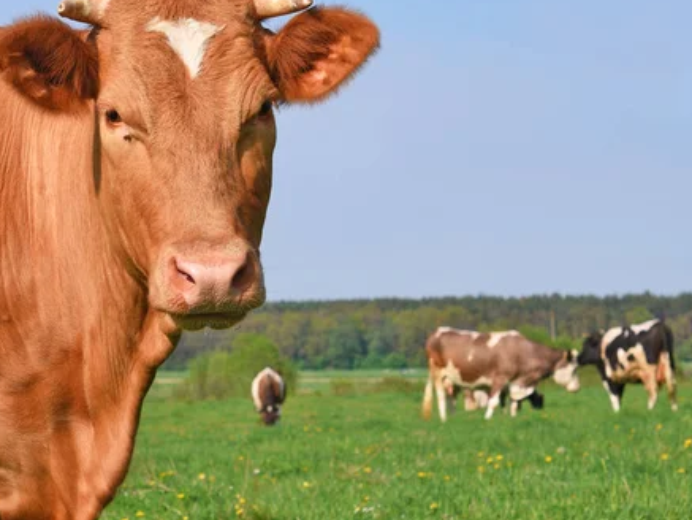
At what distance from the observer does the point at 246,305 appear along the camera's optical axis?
3571 mm

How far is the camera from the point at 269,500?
31.5 ft

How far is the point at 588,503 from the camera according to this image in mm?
8646

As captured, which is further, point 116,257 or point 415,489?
point 415,489

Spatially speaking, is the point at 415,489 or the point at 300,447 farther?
the point at 300,447

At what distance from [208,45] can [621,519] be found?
17.5 feet

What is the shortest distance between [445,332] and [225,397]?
3049cm

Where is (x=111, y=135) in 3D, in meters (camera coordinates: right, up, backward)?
(-0.82, 0.44, -4.01)

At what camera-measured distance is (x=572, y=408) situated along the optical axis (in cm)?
3031

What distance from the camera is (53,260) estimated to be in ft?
14.5

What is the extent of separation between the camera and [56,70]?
4.11m

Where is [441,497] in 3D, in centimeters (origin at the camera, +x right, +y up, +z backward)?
(79, -197, -945)

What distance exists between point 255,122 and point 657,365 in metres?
26.4

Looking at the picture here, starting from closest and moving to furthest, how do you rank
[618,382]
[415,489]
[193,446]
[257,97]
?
[257,97] < [415,489] < [193,446] < [618,382]

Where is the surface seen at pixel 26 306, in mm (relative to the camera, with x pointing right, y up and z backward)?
(-1211, -177, -4317)

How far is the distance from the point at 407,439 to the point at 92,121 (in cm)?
1385

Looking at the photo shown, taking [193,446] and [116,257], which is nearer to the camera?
[116,257]

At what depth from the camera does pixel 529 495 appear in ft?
30.8

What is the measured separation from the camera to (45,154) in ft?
14.8

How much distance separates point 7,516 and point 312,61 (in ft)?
6.90

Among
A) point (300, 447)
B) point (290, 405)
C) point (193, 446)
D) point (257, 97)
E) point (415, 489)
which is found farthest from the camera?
point (290, 405)

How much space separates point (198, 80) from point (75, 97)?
0.56 m

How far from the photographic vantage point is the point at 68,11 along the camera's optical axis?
4.14 meters
